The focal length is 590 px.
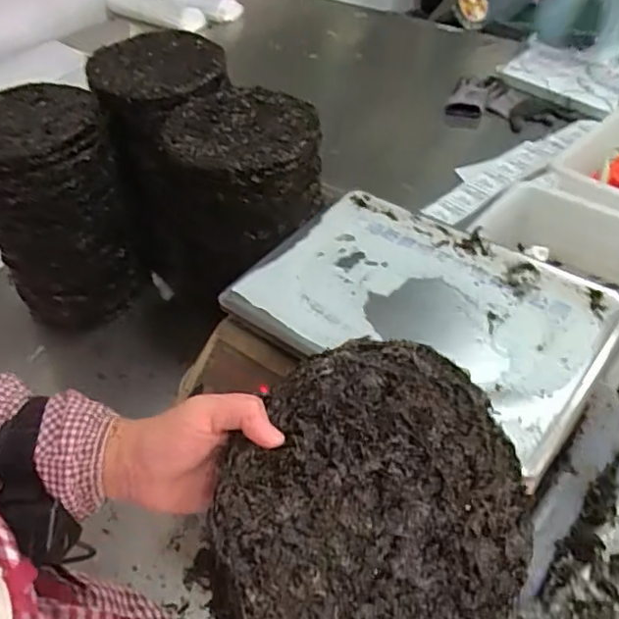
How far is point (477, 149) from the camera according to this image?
4.538 ft

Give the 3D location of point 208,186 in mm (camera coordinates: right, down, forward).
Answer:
(-125, -151, 730)

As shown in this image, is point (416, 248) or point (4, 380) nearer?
point (4, 380)

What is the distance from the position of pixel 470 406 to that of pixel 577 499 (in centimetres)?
24.6

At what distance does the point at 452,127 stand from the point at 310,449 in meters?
1.20

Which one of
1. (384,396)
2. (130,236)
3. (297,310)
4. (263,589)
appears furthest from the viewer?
(130,236)

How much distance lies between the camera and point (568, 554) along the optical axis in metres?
0.52

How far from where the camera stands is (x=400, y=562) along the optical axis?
35.2 cm

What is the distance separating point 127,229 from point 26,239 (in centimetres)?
20.7

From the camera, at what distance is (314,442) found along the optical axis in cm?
37.1

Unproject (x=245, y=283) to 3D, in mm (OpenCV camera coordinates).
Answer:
(-64, -25, 593)

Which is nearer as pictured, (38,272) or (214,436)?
(214,436)

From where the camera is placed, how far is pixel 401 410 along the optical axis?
0.38m

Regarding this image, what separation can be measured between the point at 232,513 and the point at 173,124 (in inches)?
24.02

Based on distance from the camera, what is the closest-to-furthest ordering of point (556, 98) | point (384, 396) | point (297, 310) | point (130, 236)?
point (384, 396), point (297, 310), point (130, 236), point (556, 98)

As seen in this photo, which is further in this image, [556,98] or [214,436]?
[556,98]

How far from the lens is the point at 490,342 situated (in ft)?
1.73

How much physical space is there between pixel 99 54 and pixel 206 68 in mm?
190

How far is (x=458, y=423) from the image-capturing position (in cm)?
38.9

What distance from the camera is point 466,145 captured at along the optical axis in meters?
1.40

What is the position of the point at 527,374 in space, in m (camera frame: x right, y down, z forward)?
(0.184, 0.055, 0.506)

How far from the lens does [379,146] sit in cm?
146.5

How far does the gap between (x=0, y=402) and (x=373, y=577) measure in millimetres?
266
